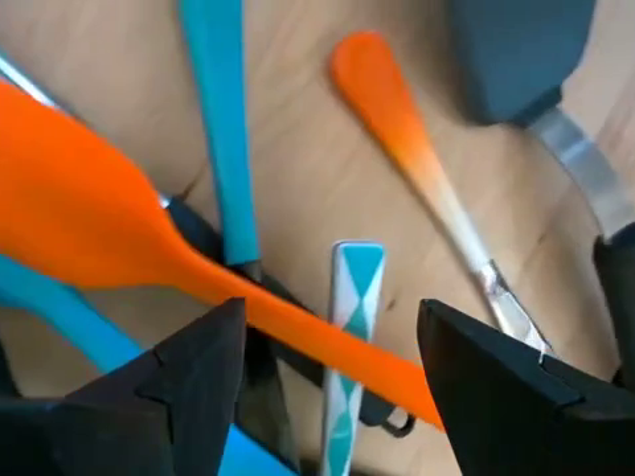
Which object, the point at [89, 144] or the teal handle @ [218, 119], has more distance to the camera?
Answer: the teal handle @ [218, 119]
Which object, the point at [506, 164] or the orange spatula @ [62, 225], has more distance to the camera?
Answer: the point at [506, 164]
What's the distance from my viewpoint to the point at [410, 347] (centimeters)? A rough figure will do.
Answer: approximately 18 cm
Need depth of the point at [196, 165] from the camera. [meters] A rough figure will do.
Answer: approximately 0.13 m
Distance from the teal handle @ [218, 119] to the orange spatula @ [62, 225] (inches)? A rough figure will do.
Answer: approximately 2 in
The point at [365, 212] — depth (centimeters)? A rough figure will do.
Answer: approximately 16 cm
